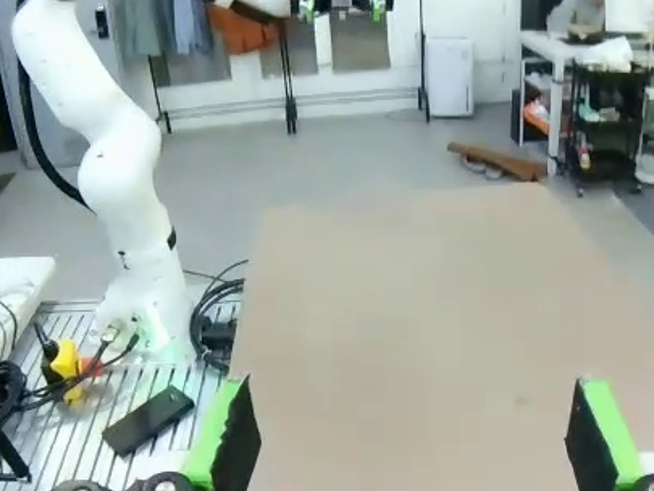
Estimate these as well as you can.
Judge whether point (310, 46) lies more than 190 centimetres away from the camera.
Yes

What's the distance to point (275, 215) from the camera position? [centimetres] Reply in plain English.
In this image, the depth of point (275, 215) is roughly 113.8 centimetres.

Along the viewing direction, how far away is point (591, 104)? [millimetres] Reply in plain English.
The z-distance from the camera to point (591, 104) is 2857 millimetres.

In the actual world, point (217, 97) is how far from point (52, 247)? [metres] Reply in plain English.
The actual distance between point (217, 97) and point (52, 247) is close to 1.823 metres.

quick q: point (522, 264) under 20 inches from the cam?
No

